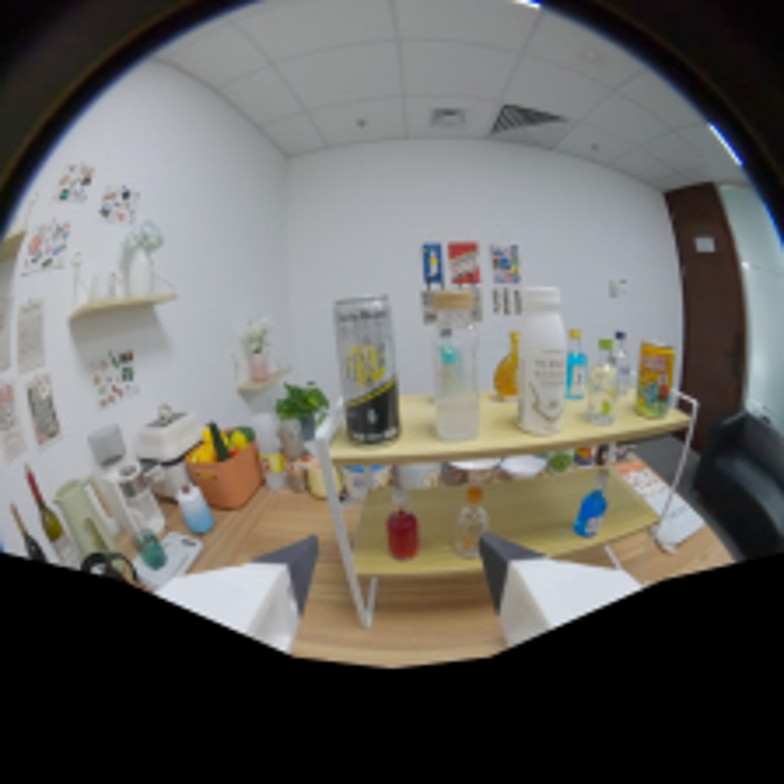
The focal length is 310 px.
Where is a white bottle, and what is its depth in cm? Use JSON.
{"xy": [544, 362], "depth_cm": 26.7}
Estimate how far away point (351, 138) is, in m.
1.599
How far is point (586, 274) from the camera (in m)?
1.855
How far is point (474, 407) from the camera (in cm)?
29.0
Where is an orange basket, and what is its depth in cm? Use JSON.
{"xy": [229, 477], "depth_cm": 66.9}
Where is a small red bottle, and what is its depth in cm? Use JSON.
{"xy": [404, 530], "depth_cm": 33.7}
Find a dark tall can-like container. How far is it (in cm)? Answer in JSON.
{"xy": [369, 369], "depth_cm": 27.6}
